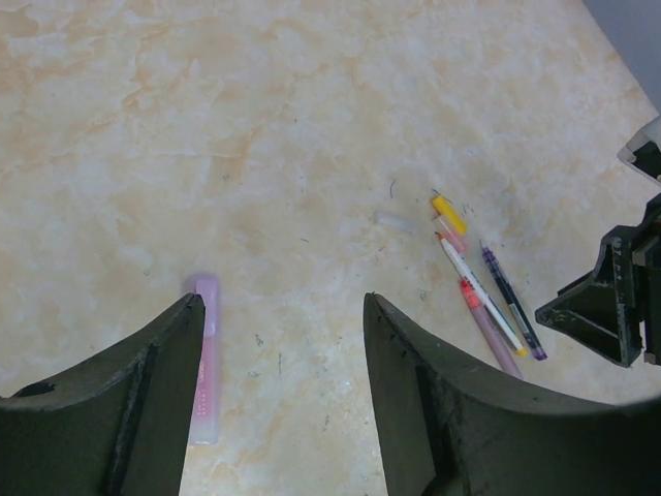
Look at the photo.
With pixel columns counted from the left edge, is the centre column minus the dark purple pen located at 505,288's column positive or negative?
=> negative
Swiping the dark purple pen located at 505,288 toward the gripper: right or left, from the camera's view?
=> left
